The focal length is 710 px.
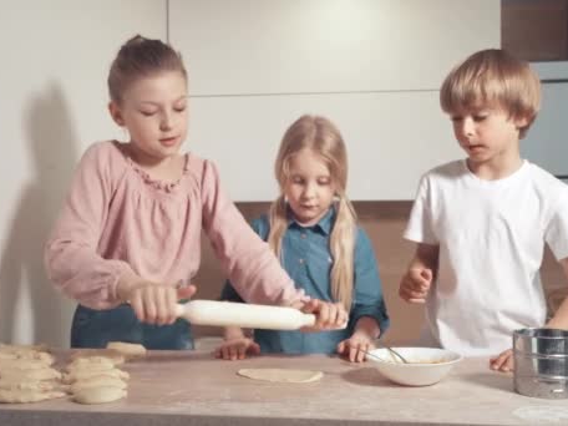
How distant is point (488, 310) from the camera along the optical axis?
1209 mm

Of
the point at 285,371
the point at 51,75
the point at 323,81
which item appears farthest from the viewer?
the point at 323,81

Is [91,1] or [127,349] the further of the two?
[91,1]

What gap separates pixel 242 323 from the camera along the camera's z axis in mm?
887

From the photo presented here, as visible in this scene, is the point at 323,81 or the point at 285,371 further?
the point at 323,81

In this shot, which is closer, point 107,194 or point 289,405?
point 289,405

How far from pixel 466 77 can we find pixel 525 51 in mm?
779

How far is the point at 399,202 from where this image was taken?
7.18 ft

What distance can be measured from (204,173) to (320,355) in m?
0.39

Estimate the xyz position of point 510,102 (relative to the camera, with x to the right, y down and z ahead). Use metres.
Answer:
(0.38, -0.19, 1.18)

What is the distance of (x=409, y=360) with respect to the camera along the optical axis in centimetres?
96

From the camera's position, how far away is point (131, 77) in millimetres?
1187

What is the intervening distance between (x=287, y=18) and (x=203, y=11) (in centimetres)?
22

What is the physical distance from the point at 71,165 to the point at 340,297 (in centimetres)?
60

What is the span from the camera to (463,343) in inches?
49.0

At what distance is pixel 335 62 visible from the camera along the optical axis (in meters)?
1.81

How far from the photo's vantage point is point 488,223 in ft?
4.00

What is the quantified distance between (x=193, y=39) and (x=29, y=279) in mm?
834

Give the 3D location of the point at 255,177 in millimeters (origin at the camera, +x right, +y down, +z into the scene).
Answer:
(-74, -94, 1883)

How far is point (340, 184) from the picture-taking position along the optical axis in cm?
140

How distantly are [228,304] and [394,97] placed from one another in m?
1.07

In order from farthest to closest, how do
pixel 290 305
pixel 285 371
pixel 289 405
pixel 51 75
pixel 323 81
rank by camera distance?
pixel 323 81, pixel 51 75, pixel 290 305, pixel 285 371, pixel 289 405

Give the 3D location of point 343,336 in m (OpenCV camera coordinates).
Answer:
(0.12, 0.24, 1.38)
